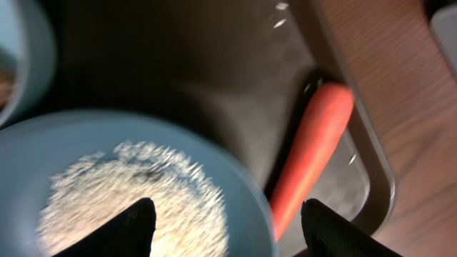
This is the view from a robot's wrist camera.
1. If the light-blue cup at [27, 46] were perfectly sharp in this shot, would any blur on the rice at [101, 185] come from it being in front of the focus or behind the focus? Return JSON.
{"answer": "behind the focus"}
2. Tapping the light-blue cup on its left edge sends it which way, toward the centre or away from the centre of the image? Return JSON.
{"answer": "toward the centre"}
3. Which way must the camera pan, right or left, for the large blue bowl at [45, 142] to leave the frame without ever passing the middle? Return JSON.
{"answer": "right"}
